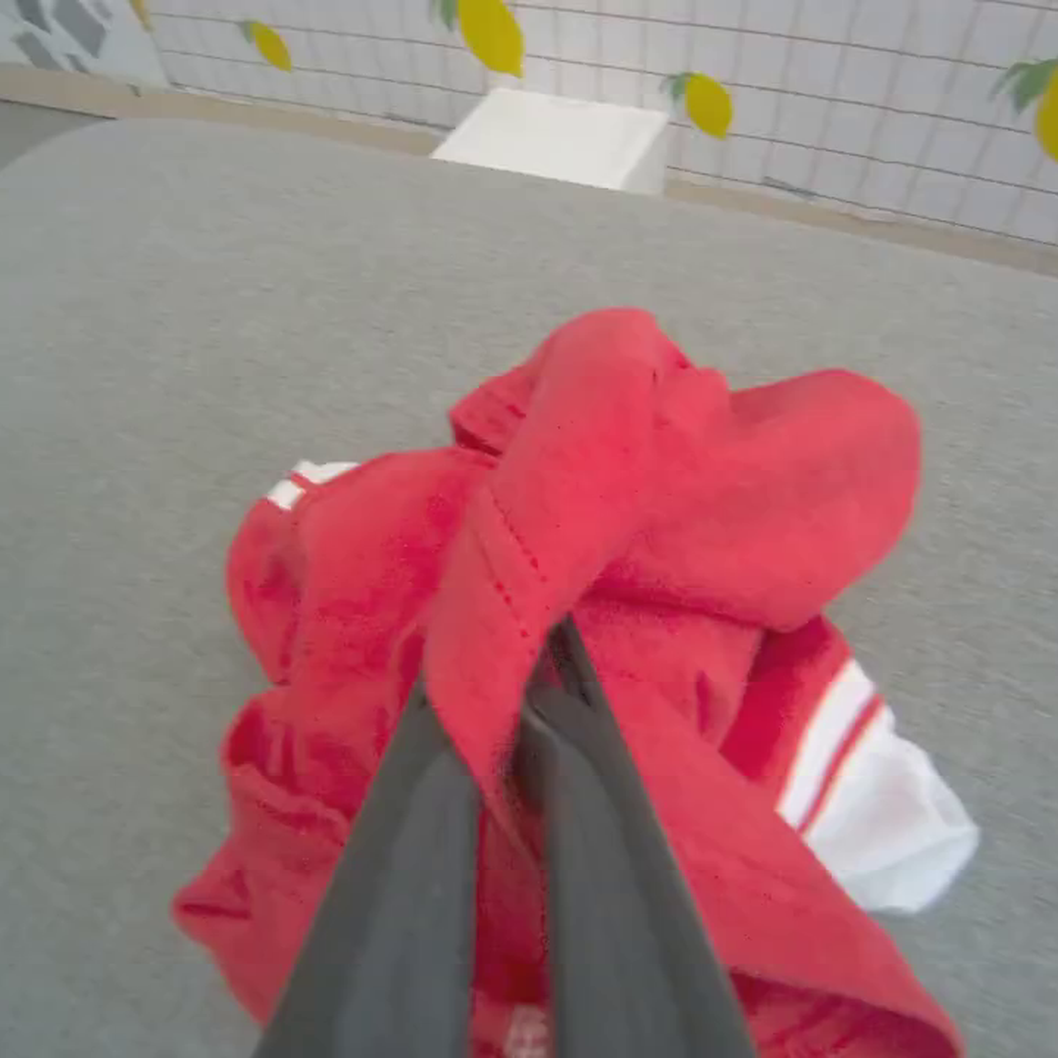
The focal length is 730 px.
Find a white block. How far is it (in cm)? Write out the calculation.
Position in the image: (579, 141)
Edges: (461, 123), (666, 154)
Size in the image = sqrt((666 - 461)^2 + (154 - 123)^2) = 207 px
Real size ≈ 23.7 cm
Depth = focal length * real size / size in the image = 730 * 23.7 / 207 = 83.6 cm
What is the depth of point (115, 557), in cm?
25.6
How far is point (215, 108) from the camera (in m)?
1.095
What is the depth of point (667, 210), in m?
0.346
